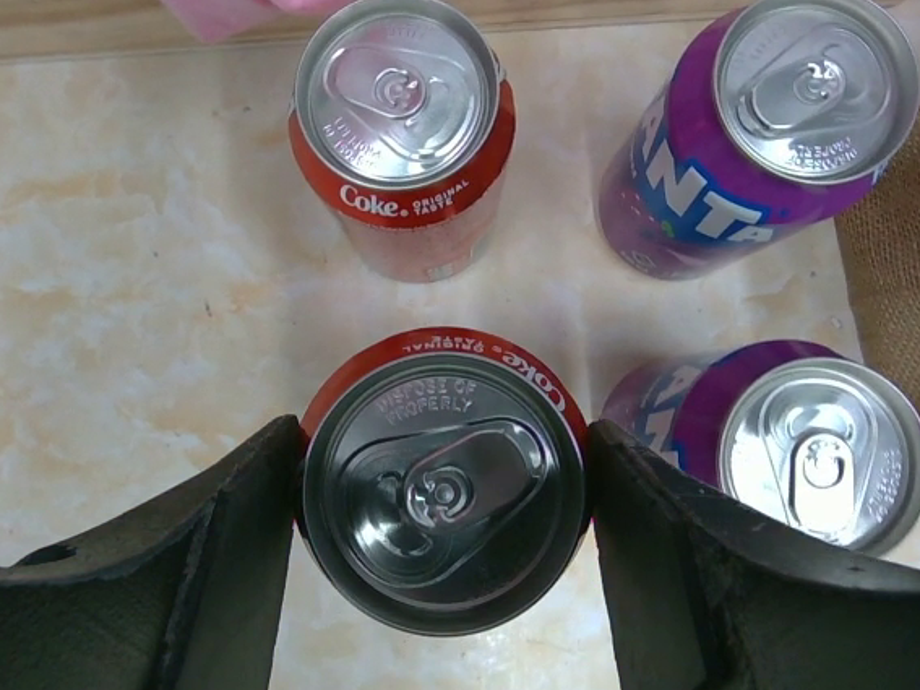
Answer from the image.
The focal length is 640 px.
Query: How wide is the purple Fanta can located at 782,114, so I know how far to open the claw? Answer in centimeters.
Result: Approximately 6.1 cm.
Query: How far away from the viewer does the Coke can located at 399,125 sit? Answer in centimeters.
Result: Approximately 16.5 cm.
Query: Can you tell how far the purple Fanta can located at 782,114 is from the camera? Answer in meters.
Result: Approximately 0.164 m.
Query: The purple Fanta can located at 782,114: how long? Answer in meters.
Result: Approximately 0.111 m.
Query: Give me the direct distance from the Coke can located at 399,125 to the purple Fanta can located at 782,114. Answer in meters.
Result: Approximately 0.100 m.
